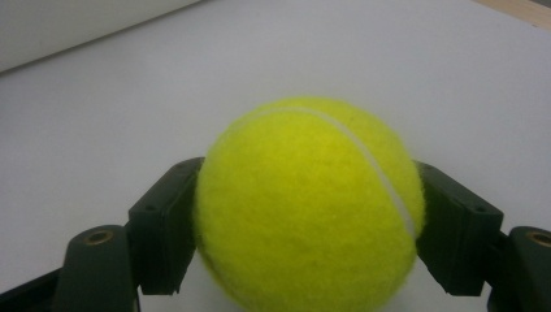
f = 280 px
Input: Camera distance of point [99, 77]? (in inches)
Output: 7.5 inches
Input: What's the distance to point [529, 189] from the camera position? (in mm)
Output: 144 millimetres
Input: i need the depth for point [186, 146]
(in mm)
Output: 158 millimetres
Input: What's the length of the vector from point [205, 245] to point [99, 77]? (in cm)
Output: 17.1 centimetres
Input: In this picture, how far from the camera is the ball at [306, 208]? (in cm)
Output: 6.7 centimetres
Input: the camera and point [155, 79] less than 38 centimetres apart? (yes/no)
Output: Yes
